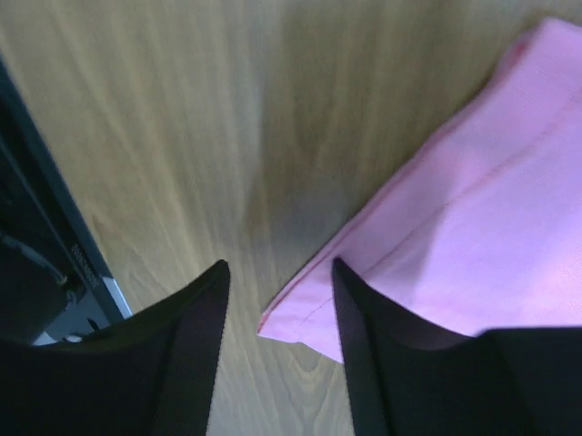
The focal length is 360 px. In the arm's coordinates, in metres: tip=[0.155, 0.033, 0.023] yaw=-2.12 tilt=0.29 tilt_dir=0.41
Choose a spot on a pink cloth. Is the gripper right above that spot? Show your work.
Pink cloth: pixel (469, 238)
Where the gripper would land: (283, 257)
Offset right in the picture ~ 0.066 m
Offset up in the picture ~ 0.028 m
Picture right, in the arm's axes = (cos(yaw), sin(yaw)) = (cos(-2.12), sin(-2.12)) = (-0.522, -0.853)
Picture up, in the arm's axes = (-sin(yaw), cos(yaw)) = (0.853, -0.522)
Move = offset right * picture right + offset up * picture up = 0.066 * (-0.522, -0.853) + 0.028 * (0.853, -0.522) = (-0.011, -0.071) m
New position = tip + move = (0.155, 0.033) + (-0.011, -0.071) = (0.144, -0.038) m
Distance to move = sqrt((-0.011)**2 + (-0.071)**2) = 0.072 m
Lined up (within 0.02 m)? 0.072 >= 0.02, so no
